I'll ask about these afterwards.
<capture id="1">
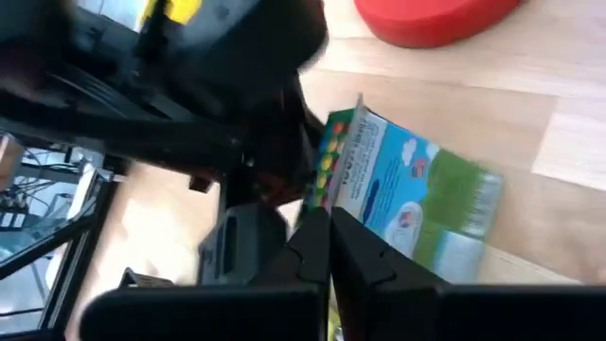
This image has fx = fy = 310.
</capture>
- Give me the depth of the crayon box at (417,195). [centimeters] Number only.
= 15.6
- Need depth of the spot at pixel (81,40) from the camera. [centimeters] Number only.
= 11.1
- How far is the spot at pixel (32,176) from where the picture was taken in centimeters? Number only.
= 146.7
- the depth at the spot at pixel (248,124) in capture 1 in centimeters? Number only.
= 13.8
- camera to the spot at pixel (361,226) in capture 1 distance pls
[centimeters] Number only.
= 8.8
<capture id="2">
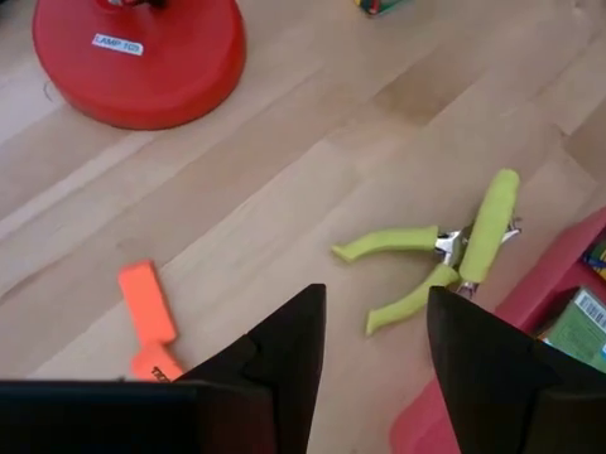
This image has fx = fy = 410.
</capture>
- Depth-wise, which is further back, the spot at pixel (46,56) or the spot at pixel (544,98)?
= spot at pixel (544,98)
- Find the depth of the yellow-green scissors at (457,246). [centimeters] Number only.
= 28.2
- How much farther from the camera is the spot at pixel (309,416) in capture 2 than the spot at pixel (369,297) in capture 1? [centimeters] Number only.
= 2.3
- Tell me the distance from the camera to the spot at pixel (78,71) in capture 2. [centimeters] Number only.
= 29.4
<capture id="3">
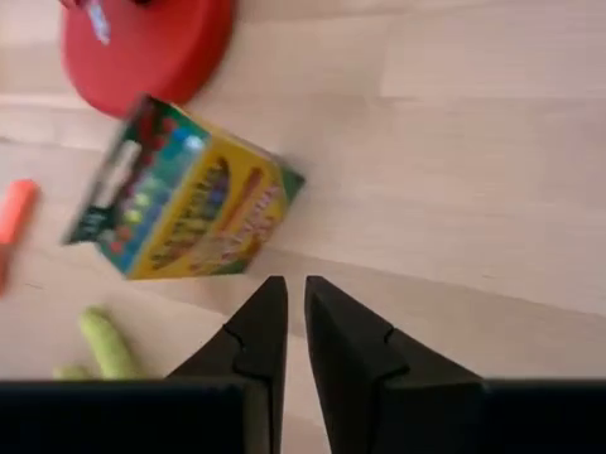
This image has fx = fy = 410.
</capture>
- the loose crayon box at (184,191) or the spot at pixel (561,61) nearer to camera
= loose crayon box at (184,191)
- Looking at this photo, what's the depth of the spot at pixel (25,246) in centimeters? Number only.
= 34.0
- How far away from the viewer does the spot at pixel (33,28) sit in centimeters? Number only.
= 35.4
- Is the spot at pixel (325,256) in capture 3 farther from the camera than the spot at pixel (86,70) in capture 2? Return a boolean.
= False
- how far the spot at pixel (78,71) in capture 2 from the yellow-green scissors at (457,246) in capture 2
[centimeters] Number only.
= 29.1
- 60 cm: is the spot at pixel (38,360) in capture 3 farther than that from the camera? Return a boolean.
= False
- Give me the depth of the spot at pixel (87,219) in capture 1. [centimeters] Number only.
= 50.8
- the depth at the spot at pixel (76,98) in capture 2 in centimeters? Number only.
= 29.5
